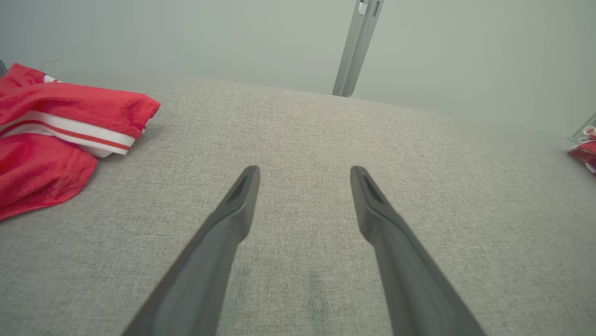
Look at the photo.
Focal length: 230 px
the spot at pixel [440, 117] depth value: 0.40 meters
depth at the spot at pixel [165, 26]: 0.57 meters
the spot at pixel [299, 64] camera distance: 0.65 meters
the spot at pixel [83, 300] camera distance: 0.12 meters
